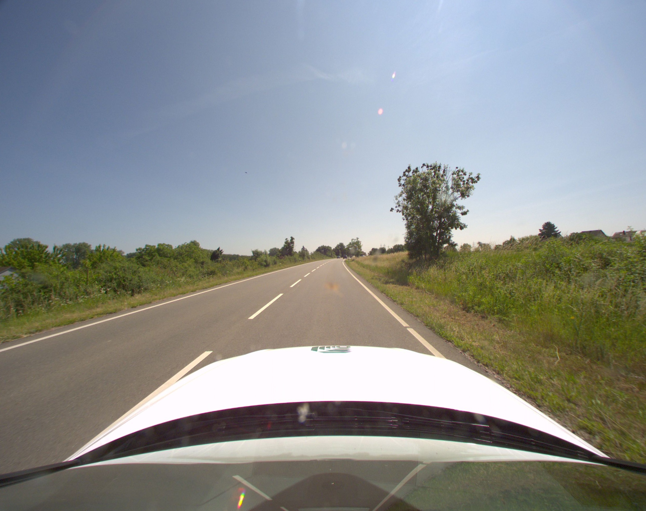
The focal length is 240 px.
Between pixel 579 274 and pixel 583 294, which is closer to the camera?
pixel 583 294

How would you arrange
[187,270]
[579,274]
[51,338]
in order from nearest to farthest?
1. [51,338]
2. [579,274]
3. [187,270]

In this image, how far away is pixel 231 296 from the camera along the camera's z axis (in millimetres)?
9199

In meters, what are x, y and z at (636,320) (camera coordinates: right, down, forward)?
(4.70, 0.99, 3.67)

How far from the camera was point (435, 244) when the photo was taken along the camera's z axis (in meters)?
16.8

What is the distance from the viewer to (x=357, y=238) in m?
63.1

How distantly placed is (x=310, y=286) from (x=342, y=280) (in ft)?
11.7

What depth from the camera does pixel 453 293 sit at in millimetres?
8007

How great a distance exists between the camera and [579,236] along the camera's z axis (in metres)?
7.92

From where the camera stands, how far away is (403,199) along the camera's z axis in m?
19.1

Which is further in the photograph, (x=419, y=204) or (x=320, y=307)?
(x=419, y=204)

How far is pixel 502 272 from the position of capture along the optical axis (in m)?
9.22

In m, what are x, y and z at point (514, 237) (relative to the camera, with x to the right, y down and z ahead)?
(8.63, -0.74, 11.18)

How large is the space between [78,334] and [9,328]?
241 cm

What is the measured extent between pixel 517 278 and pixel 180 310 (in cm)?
921

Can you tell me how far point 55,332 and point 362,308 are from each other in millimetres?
6747

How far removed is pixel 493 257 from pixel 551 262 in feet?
8.87

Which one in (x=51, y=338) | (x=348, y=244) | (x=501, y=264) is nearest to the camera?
(x=51, y=338)

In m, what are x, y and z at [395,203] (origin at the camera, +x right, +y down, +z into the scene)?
(6.05, -4.43, 21.36)

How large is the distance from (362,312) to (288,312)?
1974mm

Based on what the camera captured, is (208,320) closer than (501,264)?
Yes

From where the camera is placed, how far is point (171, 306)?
7.37 m

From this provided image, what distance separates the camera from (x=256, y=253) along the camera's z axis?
57368mm
